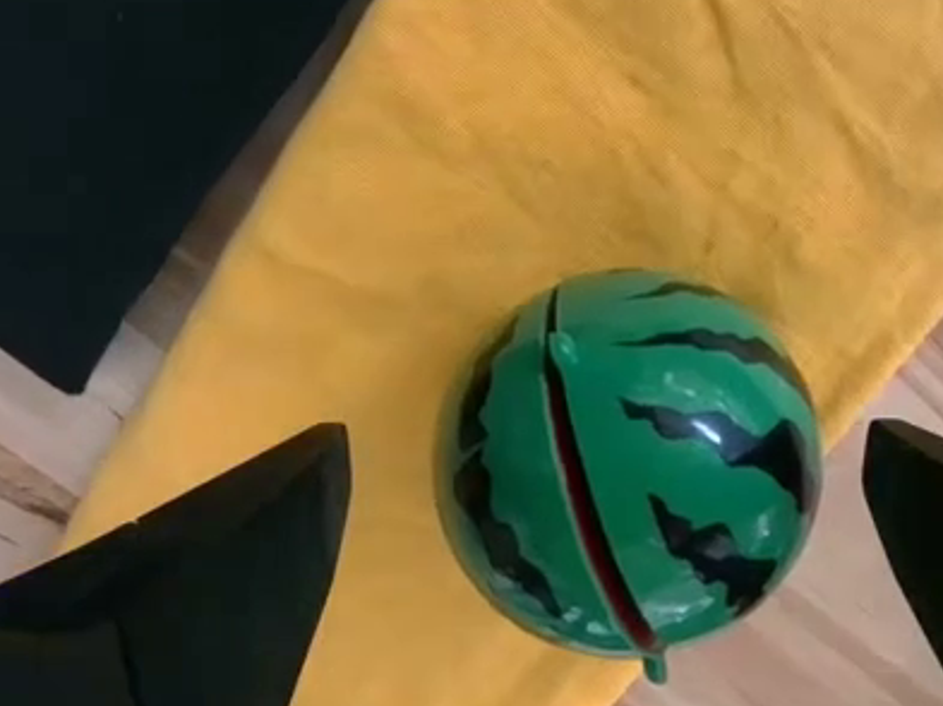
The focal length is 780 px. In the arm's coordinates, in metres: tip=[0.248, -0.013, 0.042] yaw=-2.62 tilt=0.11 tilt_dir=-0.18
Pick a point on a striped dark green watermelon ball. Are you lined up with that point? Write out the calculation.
Striped dark green watermelon ball: at (632, 467)
Spot straight below the gripper: (618, 452)
Gap right in the picture ~ 0.001 m
Gap up in the picture ~ 0.000 m
Picture right, in the arm's axes = (cos(yaw), sin(yaw)) = (cos(-2.62), sin(-2.62)) = (-0.867, -0.498)
Picture up, in the arm's axes = (-sin(yaw), cos(yaw)) = (0.498, -0.867)
Move = gap right * picture right + gap up * picture up = 0.001 * (-0.867, -0.498) + 0.000 * (0.498, -0.867) = (-0.001, 0.000) m
New position = tip + move = (0.248, -0.013) + (-0.001, 0.000) = (0.247, -0.013) m
Length of the move = sqrt((-0.001)**2 + 0.000**2) = 0.001 m
Lined up (within 0.02 m)? 0.001 < 0.02, so yes
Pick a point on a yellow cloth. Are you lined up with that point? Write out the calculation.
Yellow cloth: at (745, 87)
Spot straight below the gripper: (618, 452)
Gap right in the picture ~ 0.021 m
Gap up in the picture ~ 0.049 m
Picture right, in the arm's axes = (cos(yaw), sin(yaw)) = (cos(-2.62), sin(-2.62)) = (-0.867, -0.498)
Picture up, in the arm's axes = (-sin(yaw), cos(yaw)) = (0.498, -0.867)
Move = gap right * picture right + gap up * picture up = 0.021 * (-0.867, -0.498) + 0.049 * (0.498, -0.867) = (0.006, -0.053) m
New position = tip + move = (0.248, -0.013) + (0.006, -0.053) = (0.254, -0.066) m
Length of the move = sqrt(0.006**2 + (-0.053)**2) = 0.053 m
Lined up (within 0.02 m)? 0.053 >= 0.02, so no
